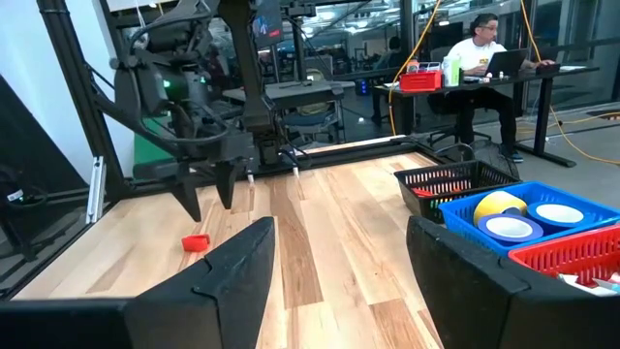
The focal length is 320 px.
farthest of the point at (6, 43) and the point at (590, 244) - The point at (6, 43).
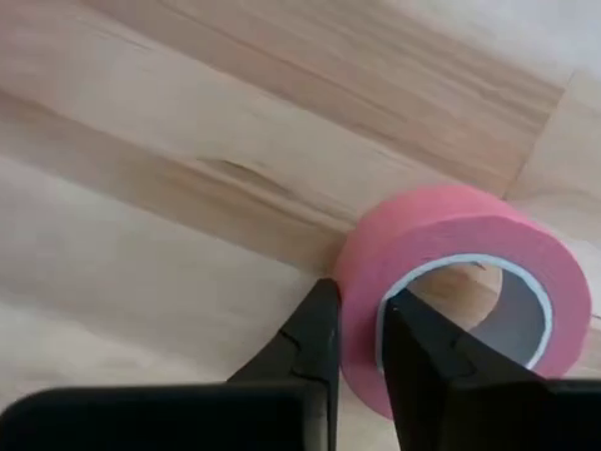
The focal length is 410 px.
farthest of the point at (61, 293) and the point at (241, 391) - The point at (61, 293).
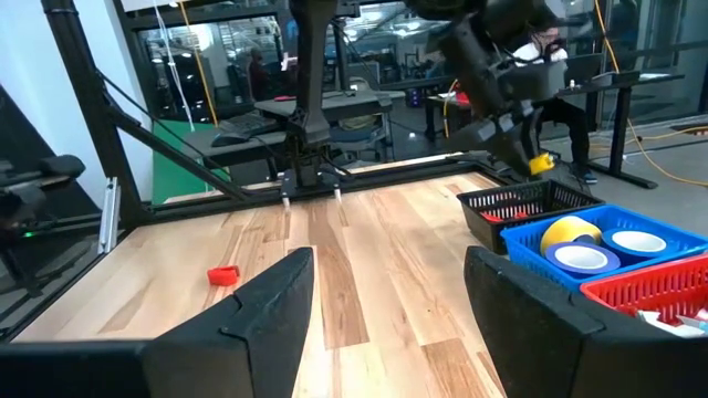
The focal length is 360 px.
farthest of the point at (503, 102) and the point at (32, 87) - The point at (32, 87).
